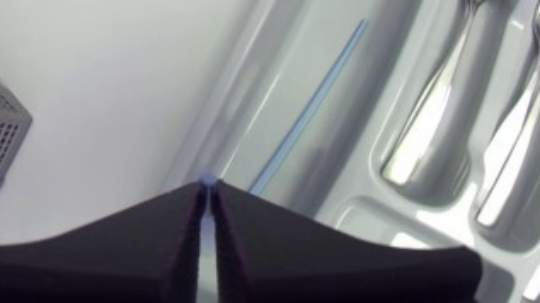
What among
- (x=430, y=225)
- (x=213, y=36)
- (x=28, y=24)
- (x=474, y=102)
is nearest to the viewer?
(x=430, y=225)

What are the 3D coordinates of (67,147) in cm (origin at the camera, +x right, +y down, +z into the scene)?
(-15.5, 0.1, 27.1)

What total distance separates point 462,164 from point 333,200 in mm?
79

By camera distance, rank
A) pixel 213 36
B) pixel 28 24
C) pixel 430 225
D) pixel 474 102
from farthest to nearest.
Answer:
pixel 28 24 > pixel 213 36 > pixel 474 102 > pixel 430 225

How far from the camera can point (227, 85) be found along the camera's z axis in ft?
0.684

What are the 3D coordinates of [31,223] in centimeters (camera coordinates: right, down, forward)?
(-19.2, 6.7, 27.3)

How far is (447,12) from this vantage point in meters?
0.236

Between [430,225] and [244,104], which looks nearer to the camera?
[430,225]

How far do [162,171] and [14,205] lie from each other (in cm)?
14.5

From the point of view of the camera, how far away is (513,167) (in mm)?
226

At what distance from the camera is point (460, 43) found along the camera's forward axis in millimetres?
230

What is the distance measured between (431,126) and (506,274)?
0.352ft

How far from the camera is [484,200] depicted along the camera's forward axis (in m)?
0.229

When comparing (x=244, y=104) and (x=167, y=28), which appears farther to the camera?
(x=167, y=28)

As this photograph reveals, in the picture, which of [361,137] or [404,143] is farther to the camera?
[404,143]

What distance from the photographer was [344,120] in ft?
0.796

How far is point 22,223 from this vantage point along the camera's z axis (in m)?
0.274

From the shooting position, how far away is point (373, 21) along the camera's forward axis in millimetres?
244

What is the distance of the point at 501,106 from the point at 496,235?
0.261 ft

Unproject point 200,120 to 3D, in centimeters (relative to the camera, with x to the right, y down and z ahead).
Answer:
(-3.9, -1.7, 21.2)

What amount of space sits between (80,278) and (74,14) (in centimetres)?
30.3

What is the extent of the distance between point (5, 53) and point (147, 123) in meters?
0.166

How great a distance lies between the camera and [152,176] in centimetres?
26.1
